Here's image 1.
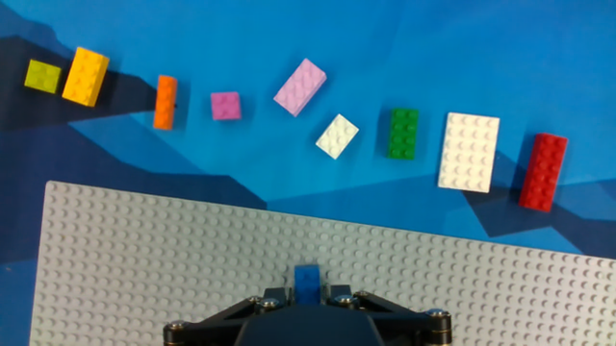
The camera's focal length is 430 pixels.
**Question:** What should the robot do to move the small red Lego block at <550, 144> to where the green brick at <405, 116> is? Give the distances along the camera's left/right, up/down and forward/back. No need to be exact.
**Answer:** 9 centimeters to the left; 2 centimeters up; 0 centimeters back

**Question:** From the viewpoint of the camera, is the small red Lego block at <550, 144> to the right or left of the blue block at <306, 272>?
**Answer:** right

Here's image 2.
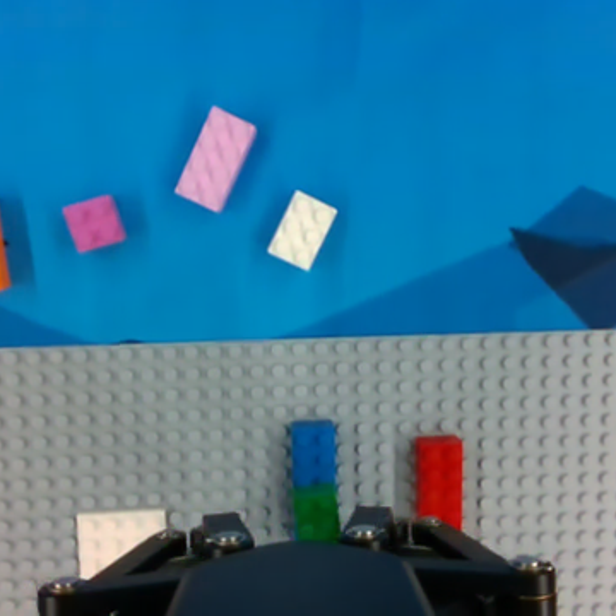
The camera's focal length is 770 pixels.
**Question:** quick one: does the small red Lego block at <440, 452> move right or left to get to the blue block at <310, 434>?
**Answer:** left

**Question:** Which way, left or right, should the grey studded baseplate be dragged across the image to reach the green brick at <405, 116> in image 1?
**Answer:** right

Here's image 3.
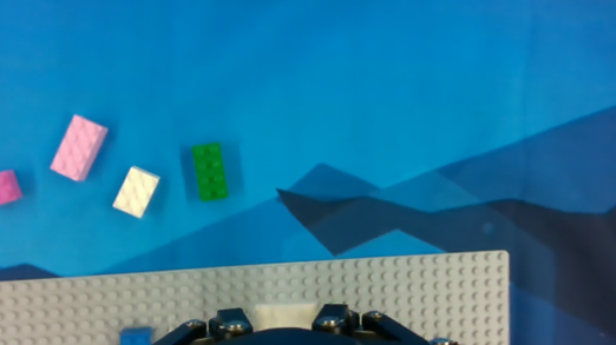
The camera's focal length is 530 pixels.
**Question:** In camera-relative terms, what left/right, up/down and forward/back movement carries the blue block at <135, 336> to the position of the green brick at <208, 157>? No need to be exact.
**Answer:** 4 centimeters to the right; 10 centimeters up; 0 centimeters back

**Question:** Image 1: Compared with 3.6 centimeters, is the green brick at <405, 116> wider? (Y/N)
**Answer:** N

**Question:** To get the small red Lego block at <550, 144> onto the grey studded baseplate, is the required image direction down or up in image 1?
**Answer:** down

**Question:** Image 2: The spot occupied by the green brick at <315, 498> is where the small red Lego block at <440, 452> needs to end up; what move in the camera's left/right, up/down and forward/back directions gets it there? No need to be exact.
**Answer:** 5 centimeters to the left; 2 centimeters down; 1 centimeter back

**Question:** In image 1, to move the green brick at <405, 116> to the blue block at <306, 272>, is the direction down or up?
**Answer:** down

